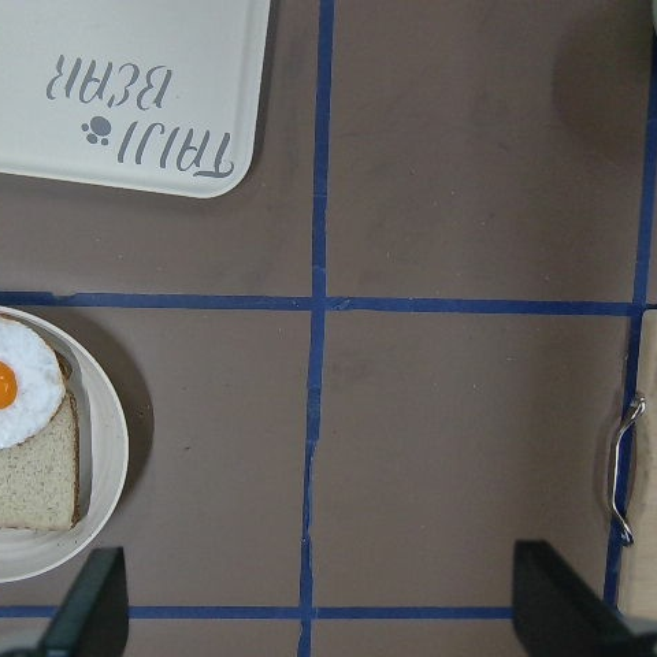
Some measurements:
* **the bread at pixel x=23, y=486 L/R:** left
* **the bread at pixel x=23, y=486 observed depth:** 0.453 m
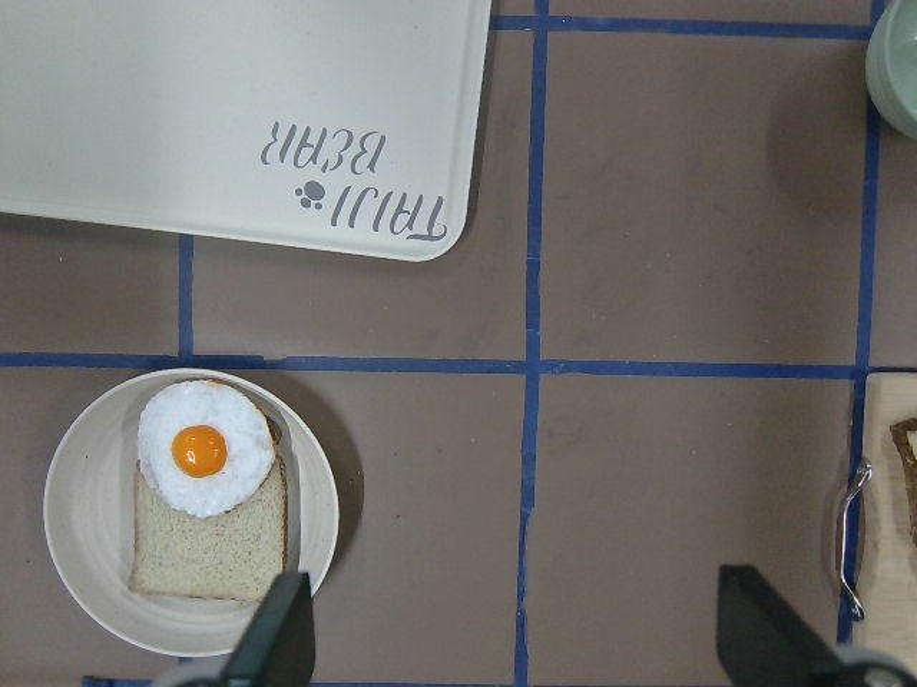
* **the bread at pixel x=231, y=554 L/R:** left
* **the bread at pixel x=231, y=554 observed depth:** 0.461 m
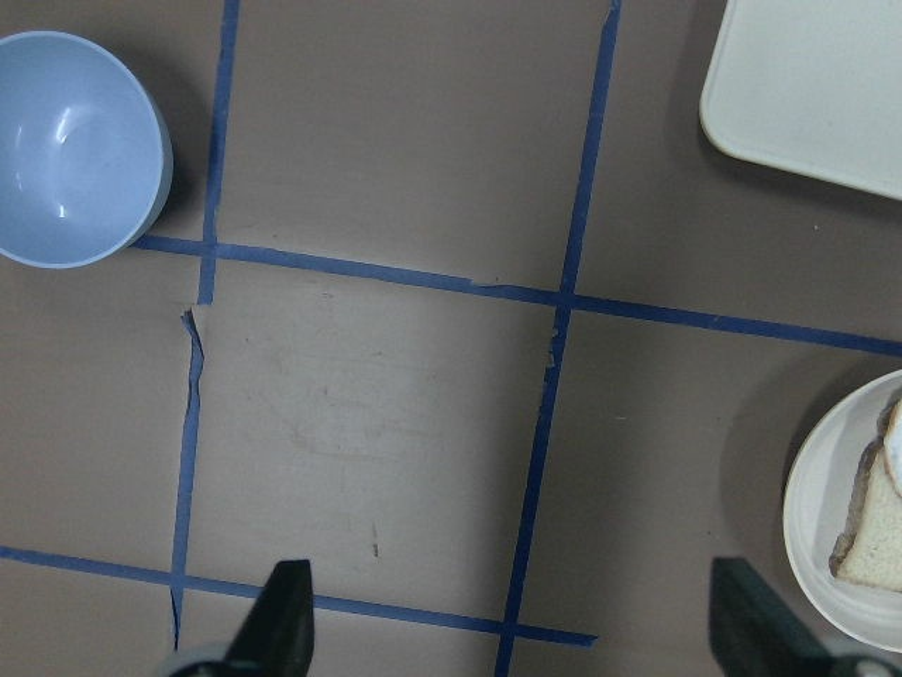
* **the bread at pixel x=866, y=557 L/R:** right
* **the bread at pixel x=866, y=557 observed depth:** 0.436 m
